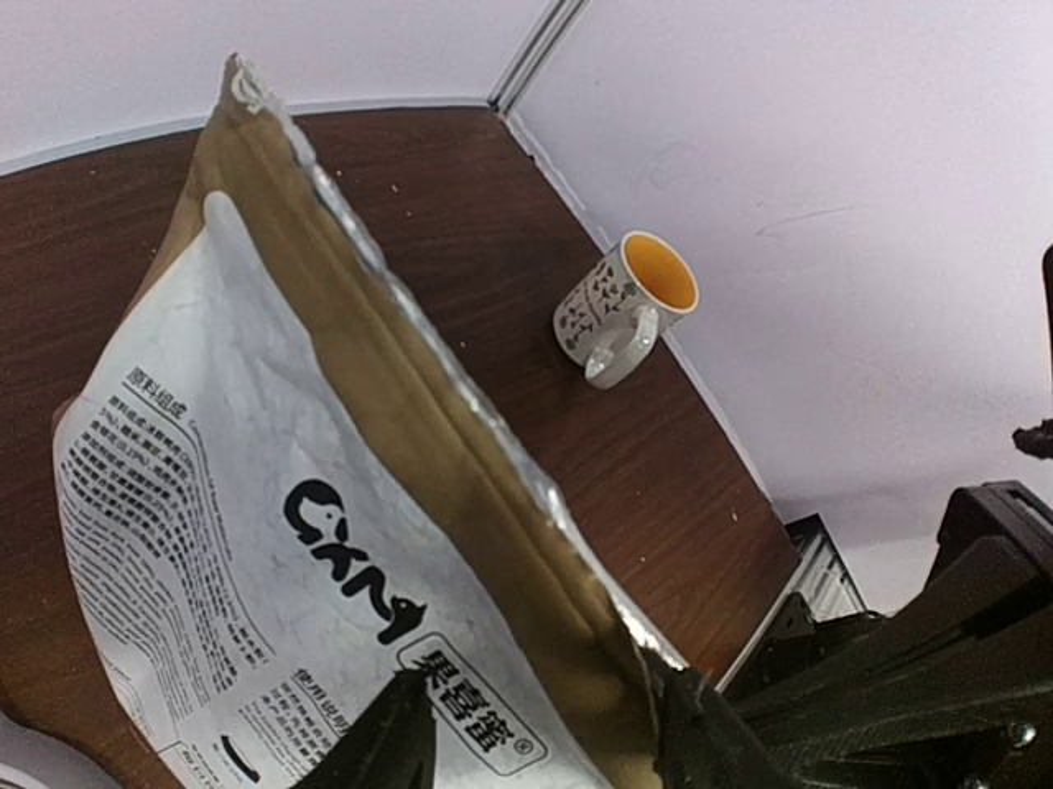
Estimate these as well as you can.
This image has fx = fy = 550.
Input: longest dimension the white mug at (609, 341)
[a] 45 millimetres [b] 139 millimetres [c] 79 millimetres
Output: [b]
